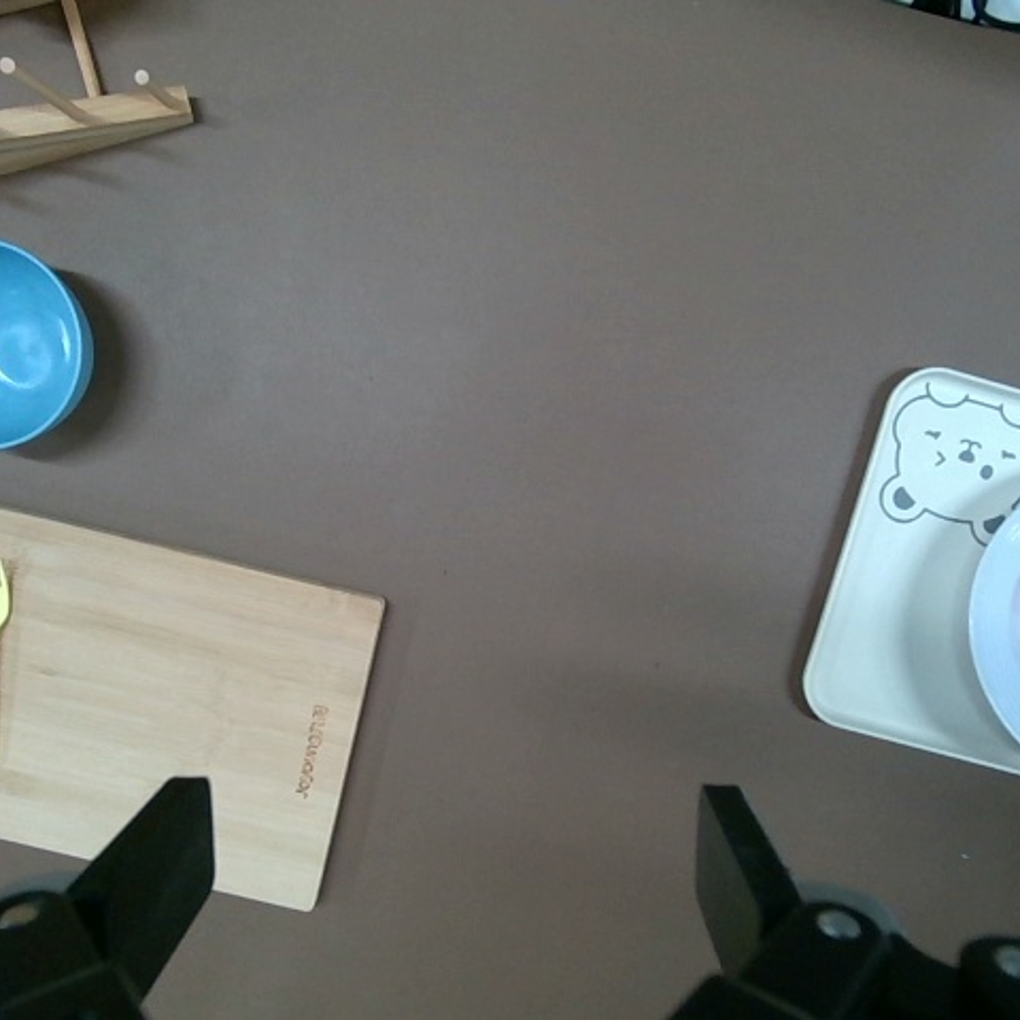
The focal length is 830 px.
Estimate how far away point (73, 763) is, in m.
0.593
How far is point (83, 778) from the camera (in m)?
0.593
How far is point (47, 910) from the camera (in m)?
0.108
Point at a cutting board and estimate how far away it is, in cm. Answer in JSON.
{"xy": [154, 664], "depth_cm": 58.6}
